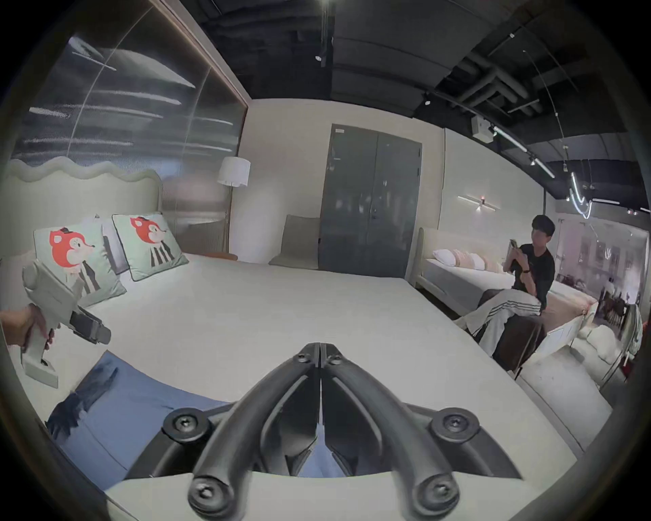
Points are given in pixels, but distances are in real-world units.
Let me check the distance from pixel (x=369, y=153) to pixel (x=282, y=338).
2831 millimeters
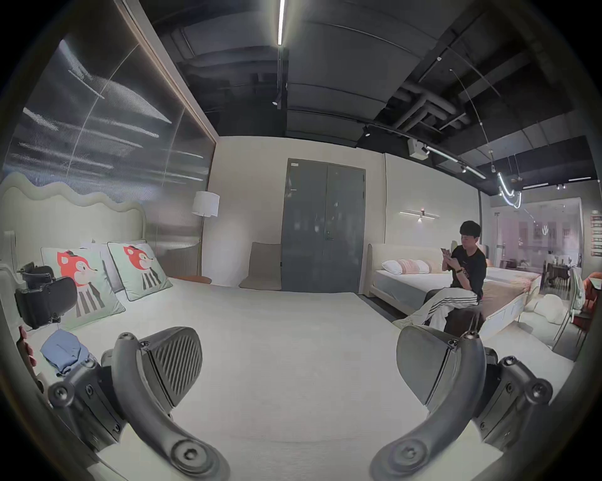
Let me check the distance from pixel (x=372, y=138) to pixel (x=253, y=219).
2892 millimeters
